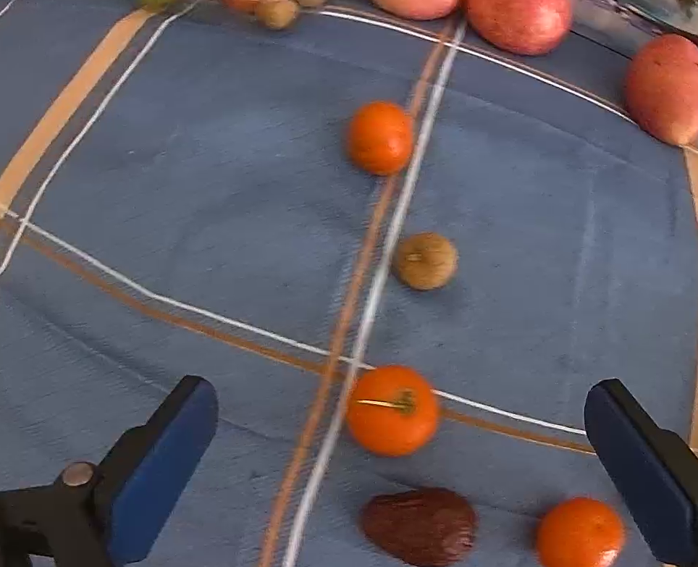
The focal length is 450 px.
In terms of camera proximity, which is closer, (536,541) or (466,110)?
(536,541)

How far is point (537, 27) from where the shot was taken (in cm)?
23.9

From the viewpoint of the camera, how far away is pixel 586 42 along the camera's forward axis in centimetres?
28.8

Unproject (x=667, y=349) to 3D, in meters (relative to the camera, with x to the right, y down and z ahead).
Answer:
(0.173, 0.040, 0.197)

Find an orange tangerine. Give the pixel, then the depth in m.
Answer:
(392, 411), 0.159 m

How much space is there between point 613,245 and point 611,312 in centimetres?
4.0

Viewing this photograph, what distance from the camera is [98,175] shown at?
8.50 inches

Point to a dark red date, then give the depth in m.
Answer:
[421,527], 0.149 m

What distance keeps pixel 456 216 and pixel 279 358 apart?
11.2 cm

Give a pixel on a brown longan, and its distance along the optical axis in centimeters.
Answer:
[426,259], 19.1 centimeters

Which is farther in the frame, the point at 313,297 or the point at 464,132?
the point at 464,132

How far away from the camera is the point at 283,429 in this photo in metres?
0.180

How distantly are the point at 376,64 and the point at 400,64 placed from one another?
1.6cm

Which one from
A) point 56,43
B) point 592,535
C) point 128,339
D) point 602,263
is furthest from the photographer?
point 56,43

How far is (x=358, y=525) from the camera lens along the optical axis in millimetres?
168

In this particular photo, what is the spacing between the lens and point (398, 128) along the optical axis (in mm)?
205

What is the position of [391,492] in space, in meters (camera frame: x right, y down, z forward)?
(0.016, 0.089, 0.173)

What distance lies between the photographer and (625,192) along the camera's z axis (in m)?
0.229

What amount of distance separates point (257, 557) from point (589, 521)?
13.7cm

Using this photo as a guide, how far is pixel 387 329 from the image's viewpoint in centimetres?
19.8
